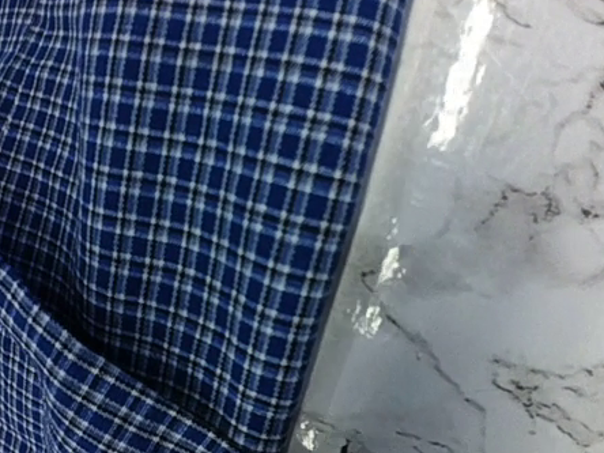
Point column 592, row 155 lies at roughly 78 millimetres from the camera.
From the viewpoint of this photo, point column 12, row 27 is 116 millimetres away.
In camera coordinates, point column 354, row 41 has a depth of 77 millimetres.
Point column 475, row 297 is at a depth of 86 millimetres.
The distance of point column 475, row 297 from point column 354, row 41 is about 52 millimetres.
